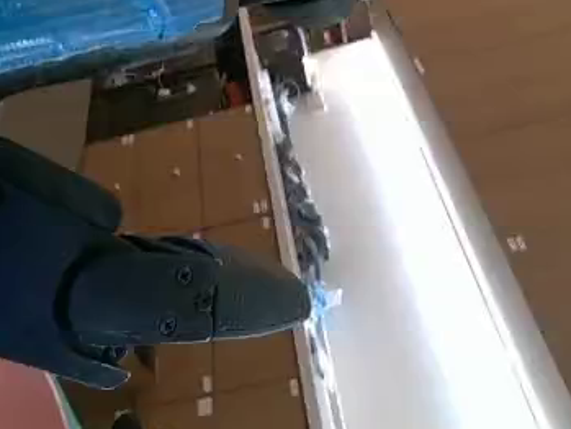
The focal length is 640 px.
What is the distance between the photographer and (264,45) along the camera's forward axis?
10.031 ft

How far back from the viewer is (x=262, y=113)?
2546mm

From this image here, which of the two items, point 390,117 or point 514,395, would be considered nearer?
point 514,395

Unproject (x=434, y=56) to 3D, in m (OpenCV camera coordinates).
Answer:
(0.591, -0.631, 2.567)

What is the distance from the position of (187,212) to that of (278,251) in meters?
0.40

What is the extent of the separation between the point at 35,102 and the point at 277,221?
1011mm

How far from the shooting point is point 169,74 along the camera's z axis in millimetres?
2891

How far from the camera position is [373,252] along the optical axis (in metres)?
2.38

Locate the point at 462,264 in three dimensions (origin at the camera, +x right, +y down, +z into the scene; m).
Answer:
(0.609, 0.170, 2.279)

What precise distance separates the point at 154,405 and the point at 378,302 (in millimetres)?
845

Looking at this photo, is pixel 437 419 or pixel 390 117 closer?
pixel 437 419

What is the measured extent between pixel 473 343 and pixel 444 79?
99.2cm

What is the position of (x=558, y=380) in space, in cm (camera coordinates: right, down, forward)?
(68.7, 41.7, 168.4)

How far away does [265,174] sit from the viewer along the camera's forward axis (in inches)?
92.15

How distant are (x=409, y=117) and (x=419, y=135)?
0.29 meters

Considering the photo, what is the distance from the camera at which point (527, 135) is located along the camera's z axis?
2198 millimetres

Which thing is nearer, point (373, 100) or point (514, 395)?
point (514, 395)

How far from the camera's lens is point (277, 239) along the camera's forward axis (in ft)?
7.01

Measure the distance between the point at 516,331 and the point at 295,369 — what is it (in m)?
0.63

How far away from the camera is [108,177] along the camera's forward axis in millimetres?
2488

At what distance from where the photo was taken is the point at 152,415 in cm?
180.0
